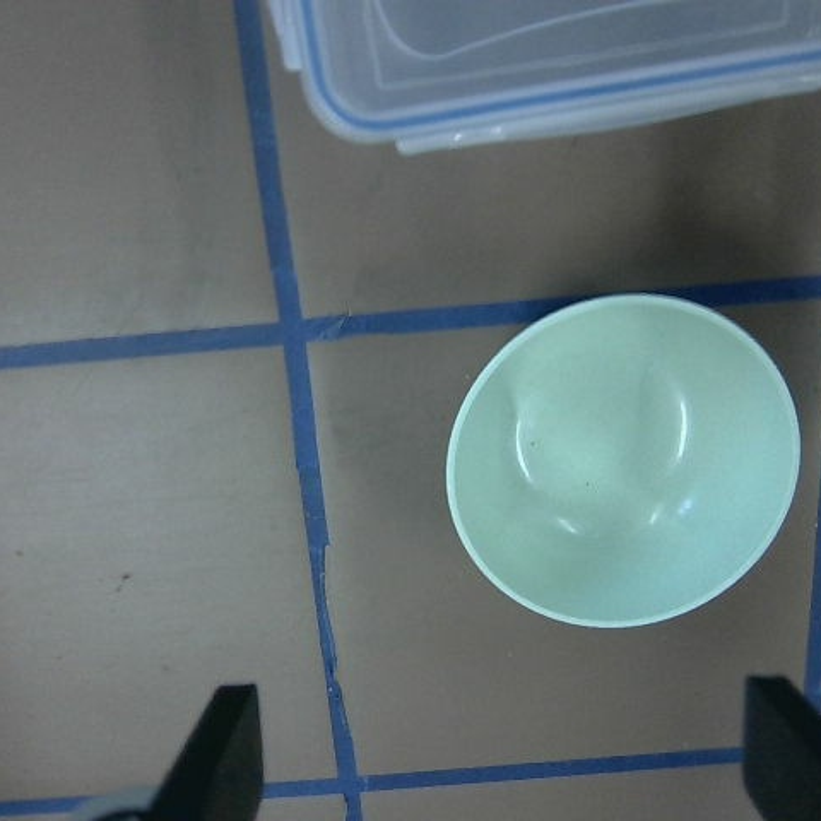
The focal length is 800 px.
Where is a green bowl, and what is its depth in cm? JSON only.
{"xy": [623, 459], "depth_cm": 35.8}
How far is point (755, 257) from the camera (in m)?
0.335
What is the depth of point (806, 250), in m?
0.334
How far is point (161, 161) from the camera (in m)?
0.321
